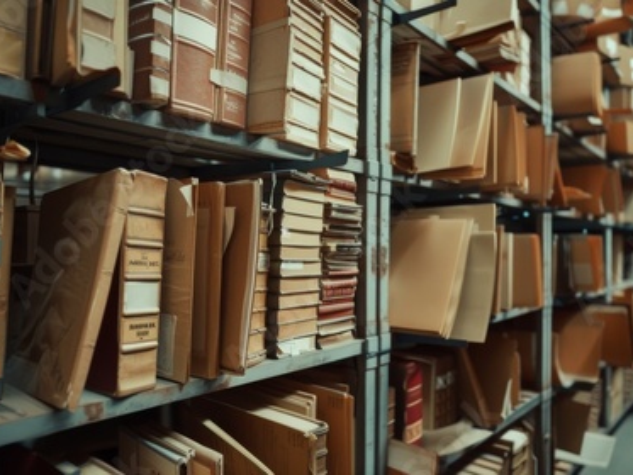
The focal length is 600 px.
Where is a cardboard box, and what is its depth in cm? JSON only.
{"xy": [577, 85], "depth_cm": 225.4}
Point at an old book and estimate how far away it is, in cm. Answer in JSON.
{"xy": [72, 289], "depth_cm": 92.8}
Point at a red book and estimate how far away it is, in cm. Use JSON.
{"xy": [408, 401], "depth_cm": 156.1}
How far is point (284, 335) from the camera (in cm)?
118.0
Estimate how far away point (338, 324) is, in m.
1.330
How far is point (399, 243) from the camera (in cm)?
161.8
